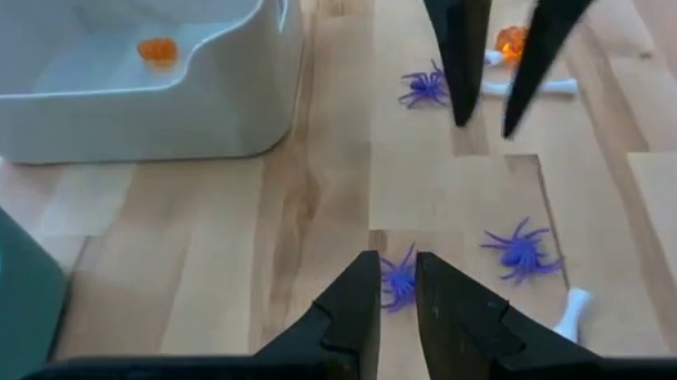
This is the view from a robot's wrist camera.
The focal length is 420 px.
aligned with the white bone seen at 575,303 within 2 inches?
no
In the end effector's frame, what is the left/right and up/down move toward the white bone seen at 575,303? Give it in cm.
right by 7.8 centimetres, down by 4.4 centimetres
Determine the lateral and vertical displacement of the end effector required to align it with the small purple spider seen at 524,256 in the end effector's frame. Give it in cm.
right by 6.3 centimetres, down by 3.3 centimetres
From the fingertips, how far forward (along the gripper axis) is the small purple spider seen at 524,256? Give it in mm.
69 millimetres
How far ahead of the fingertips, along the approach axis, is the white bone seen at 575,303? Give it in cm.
4.9 centimetres
